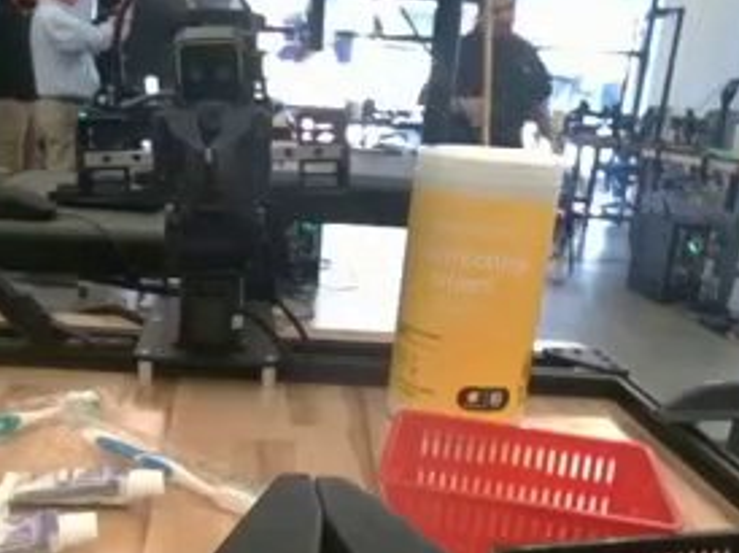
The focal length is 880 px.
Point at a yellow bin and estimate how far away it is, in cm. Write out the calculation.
Location: (486, 190)
Endpoints: (404, 271), (544, 289)
Size in the image = √((544 − 404)² + (289 − 271)²) = 141 px
True size ≈ 10.1 cm
Distance = focal length × true size / size in the image = 880 × 10.1 / 141 = 63.0 cm
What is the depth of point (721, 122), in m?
4.26
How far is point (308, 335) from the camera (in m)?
0.84
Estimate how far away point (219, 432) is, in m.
0.65
